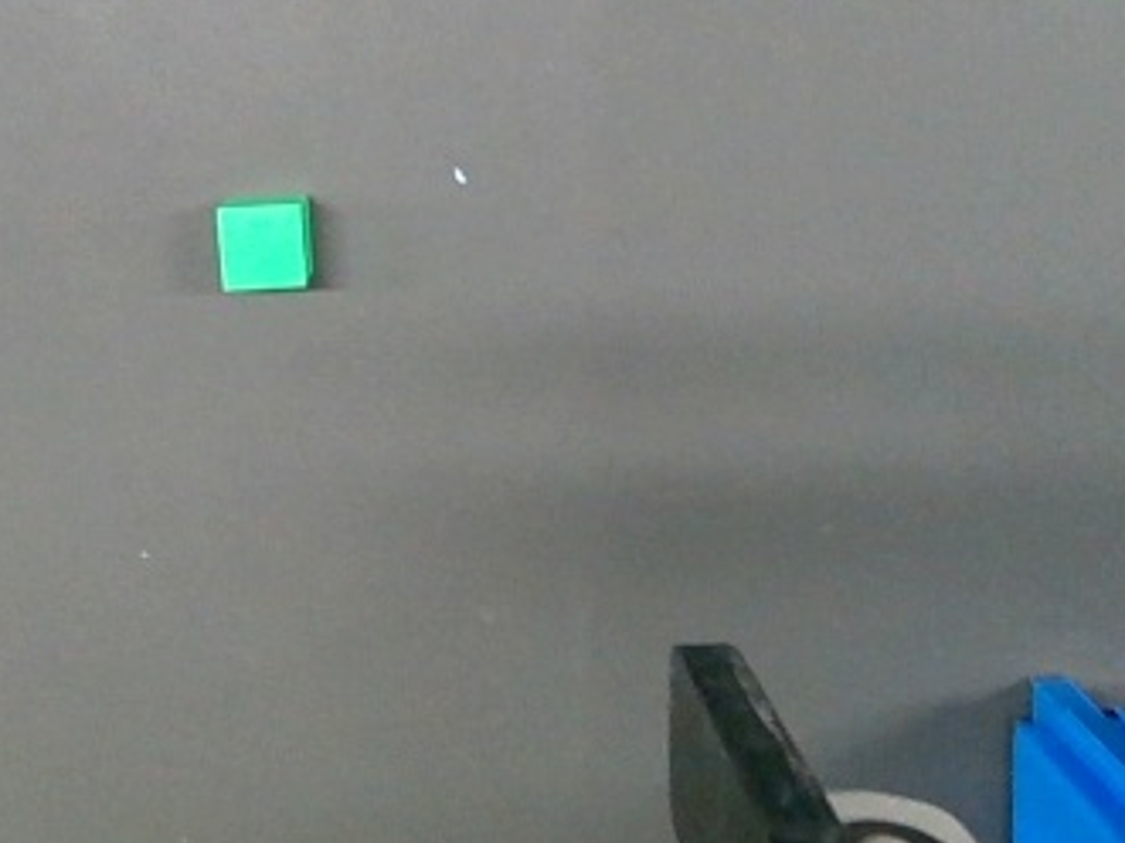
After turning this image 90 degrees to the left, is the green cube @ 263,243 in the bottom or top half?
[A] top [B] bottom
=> [B]
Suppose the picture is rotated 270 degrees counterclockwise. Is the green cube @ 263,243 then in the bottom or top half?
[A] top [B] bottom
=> [A]
